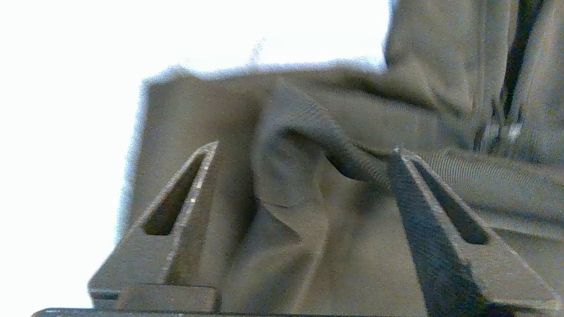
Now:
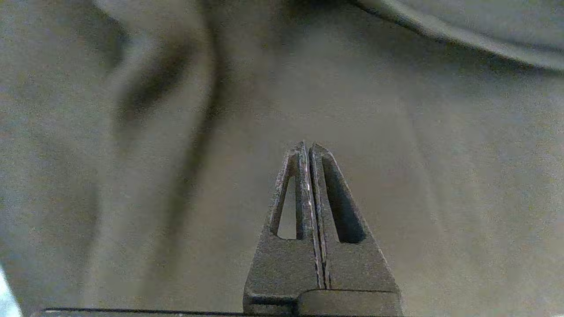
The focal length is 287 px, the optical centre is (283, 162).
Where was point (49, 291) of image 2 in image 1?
out of view
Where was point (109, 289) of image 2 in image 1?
out of view
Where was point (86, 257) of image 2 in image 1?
out of view
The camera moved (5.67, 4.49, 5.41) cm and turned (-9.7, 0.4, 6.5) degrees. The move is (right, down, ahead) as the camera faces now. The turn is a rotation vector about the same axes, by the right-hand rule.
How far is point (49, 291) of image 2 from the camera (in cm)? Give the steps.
Match in image 1: out of view, so can't triangulate
Estimated depth ~ 15.5 cm
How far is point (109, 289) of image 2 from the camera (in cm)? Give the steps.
Match in image 1: out of view, so can't triangulate
Estimated depth ~ 15.4 cm
